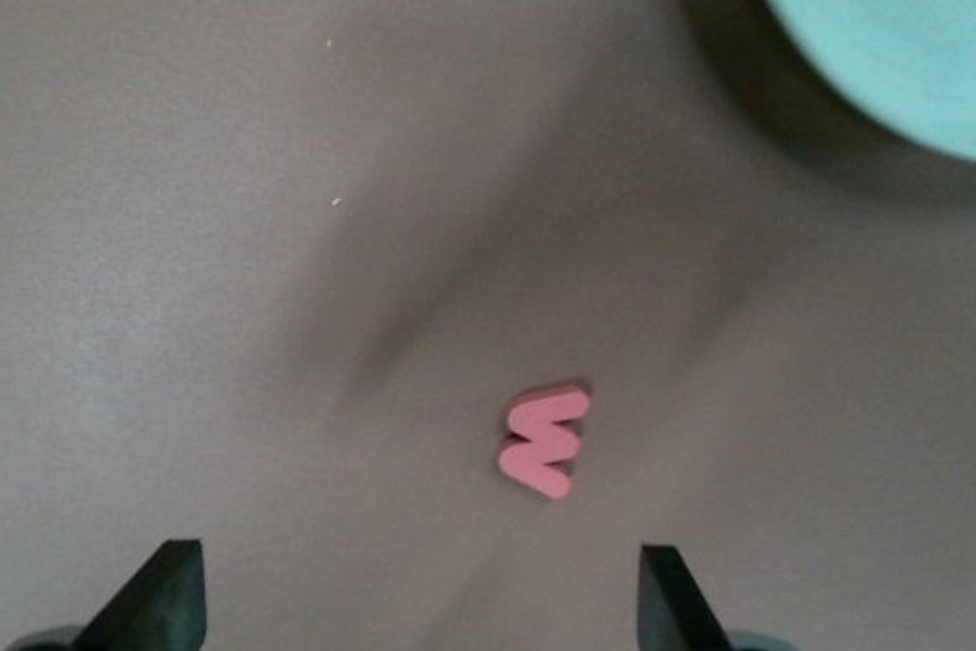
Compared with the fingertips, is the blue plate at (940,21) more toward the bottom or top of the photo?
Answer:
top
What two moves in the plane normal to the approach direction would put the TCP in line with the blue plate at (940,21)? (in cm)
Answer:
right 14.9 cm; up 13.3 cm
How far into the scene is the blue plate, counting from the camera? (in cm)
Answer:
about 21.8 cm
